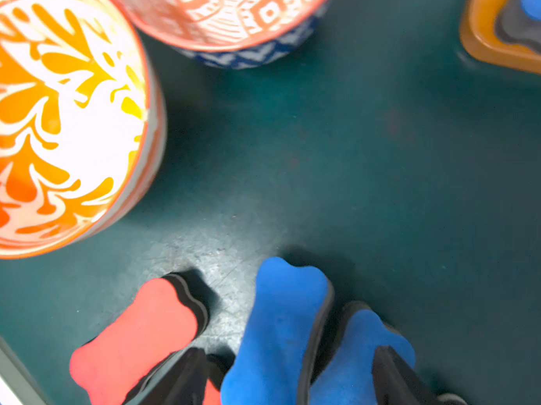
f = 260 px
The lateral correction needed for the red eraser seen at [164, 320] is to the left.
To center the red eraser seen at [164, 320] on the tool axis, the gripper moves 6.7cm left and 2.2cm down.
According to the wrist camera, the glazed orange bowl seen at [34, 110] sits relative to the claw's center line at 7.3cm up.
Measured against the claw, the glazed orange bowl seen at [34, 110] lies left.
